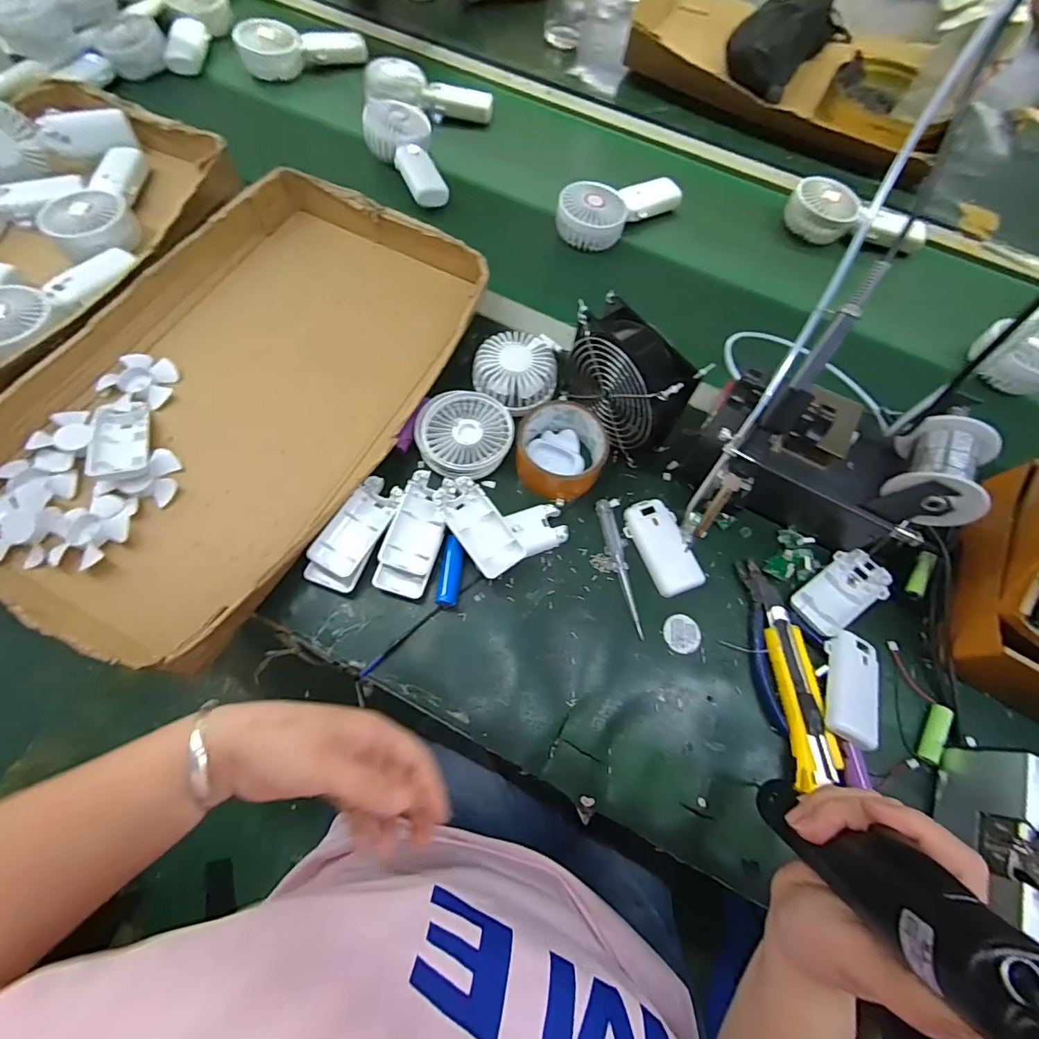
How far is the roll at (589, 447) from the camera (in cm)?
47.5
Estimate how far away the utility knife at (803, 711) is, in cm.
41.1
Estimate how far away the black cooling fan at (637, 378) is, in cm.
46.4
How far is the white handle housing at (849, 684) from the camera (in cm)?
41.0
